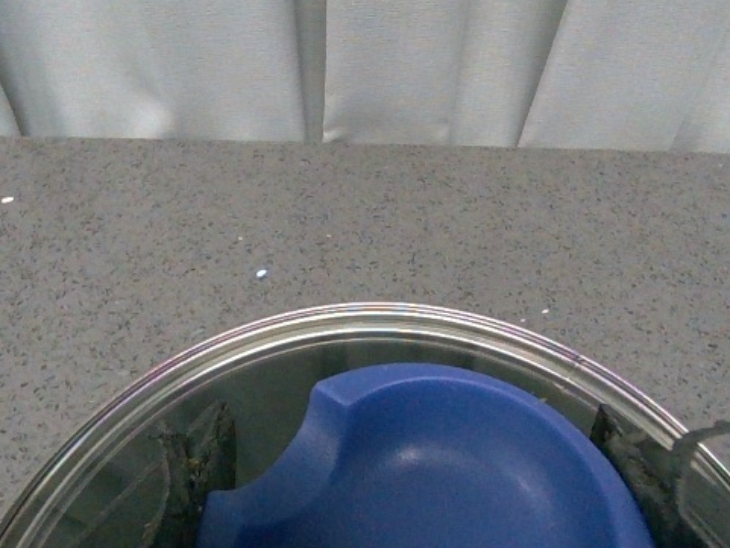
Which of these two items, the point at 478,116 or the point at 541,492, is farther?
the point at 478,116

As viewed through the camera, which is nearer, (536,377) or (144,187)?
(536,377)

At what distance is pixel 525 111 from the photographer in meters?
0.382

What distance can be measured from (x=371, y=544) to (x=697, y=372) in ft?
0.787

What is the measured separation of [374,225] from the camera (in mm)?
330

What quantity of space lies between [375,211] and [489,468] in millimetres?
262

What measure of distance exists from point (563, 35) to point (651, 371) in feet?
0.599

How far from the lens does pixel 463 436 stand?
8.6 cm

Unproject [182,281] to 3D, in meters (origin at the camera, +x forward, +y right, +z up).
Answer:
(0.295, -0.089, -0.004)

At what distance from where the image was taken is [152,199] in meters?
0.340

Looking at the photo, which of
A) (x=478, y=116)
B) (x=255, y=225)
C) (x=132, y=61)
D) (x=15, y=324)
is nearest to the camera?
(x=15, y=324)

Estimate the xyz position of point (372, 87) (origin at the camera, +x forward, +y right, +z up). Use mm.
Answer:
(356, 4, 107)

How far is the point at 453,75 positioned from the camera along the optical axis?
0.359m

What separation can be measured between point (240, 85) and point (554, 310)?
0.710ft

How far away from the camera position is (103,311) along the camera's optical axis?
280mm

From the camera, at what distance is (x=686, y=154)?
0.393m

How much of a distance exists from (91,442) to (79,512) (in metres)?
0.016

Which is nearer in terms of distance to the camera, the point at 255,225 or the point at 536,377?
the point at 536,377

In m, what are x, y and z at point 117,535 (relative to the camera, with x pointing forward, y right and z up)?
(0.065, -0.028, -0.029)

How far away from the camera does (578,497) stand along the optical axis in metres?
0.078

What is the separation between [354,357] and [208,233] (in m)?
0.189

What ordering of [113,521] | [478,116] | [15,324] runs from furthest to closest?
1. [478,116]
2. [15,324]
3. [113,521]

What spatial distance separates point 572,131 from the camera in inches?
15.00
